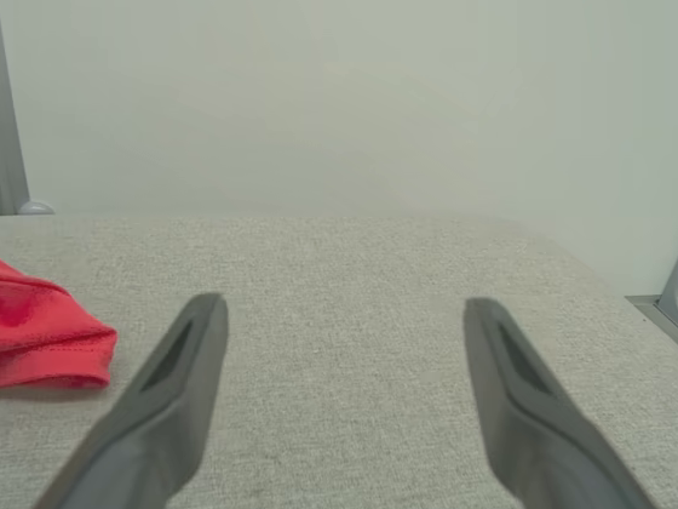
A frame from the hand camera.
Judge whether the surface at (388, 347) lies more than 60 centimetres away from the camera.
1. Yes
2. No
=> 2
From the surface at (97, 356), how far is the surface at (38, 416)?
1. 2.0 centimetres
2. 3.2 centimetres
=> 2
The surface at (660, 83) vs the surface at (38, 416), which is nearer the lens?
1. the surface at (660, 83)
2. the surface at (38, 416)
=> 2
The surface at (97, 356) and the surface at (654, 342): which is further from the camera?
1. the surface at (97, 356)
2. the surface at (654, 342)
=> 2
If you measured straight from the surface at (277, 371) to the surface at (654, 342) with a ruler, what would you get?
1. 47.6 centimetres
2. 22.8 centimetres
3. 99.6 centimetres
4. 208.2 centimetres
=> 2
